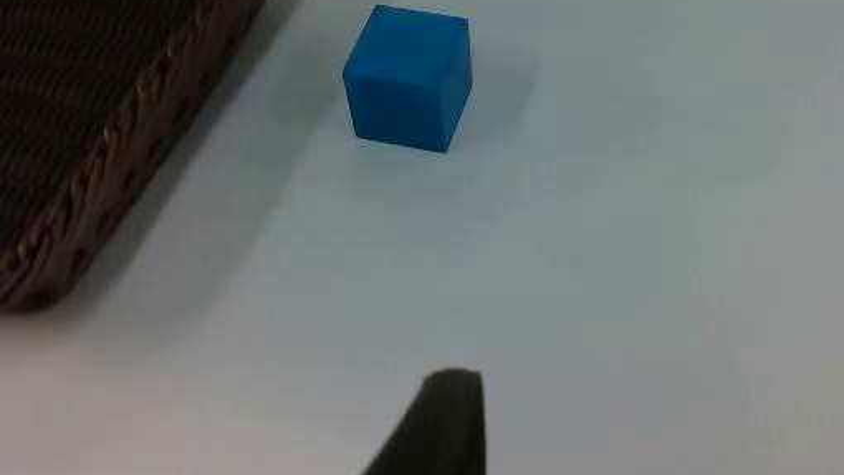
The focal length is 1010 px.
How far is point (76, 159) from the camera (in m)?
0.50
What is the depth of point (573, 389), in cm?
42.2
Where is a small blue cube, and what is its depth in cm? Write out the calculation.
Position in the image: (406, 76)
Edges: (395, 142), (419, 12)
Apparent span = √((419 - 395)² + (142 - 12)²) = 132 px
Actual span ≈ 6.6 cm
Depth = focal length × actual span / apparent span = 1010 × 6.6 / 132 = 50.5 cm
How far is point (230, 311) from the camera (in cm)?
44.9
